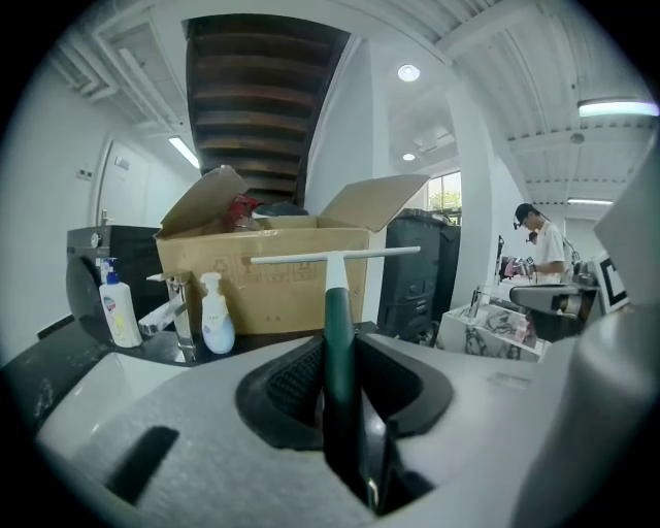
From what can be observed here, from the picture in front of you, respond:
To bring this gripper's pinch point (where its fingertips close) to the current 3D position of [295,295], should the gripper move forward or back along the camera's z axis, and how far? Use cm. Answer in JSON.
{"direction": "forward", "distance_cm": 24.5}

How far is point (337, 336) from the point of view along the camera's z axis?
10.5 centimetres

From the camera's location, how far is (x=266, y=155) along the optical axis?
4.959 ft

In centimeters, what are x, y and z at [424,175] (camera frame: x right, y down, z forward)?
(27.2, -26.1, 39.9)

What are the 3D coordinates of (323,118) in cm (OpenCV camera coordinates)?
(-12.8, -160.8, 137.0)

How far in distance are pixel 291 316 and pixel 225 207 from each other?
0.529 m

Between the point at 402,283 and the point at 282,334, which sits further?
the point at 402,283

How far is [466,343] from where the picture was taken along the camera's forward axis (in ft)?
1.606

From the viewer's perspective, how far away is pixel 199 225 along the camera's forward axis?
1.559 ft

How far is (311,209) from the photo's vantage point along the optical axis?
1.713 m

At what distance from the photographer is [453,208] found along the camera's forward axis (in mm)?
3881

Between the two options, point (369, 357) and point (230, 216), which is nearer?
point (369, 357)

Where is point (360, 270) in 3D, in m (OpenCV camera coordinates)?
(0.066, 0.023, 0.392)

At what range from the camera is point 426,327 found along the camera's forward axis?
1073mm

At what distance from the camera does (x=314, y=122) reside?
1226 millimetres

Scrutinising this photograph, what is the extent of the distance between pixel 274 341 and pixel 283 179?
2.092m

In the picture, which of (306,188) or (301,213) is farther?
(306,188)

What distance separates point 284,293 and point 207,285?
0.162 m

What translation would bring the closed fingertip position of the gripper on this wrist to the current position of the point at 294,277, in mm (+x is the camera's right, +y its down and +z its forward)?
(-98, -17, 231)

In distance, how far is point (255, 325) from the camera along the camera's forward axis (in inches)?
13.69

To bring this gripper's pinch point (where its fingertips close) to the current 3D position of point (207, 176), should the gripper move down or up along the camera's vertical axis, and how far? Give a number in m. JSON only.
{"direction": "up", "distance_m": 0.229}

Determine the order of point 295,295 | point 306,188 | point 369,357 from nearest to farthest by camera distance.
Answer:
point 369,357
point 295,295
point 306,188

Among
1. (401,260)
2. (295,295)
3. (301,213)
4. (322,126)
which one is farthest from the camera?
(322,126)

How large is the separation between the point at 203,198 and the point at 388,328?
107.7 cm

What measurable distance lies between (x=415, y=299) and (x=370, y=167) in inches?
32.39

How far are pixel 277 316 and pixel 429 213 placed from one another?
3.108ft

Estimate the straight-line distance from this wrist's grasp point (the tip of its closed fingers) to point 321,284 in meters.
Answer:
0.260
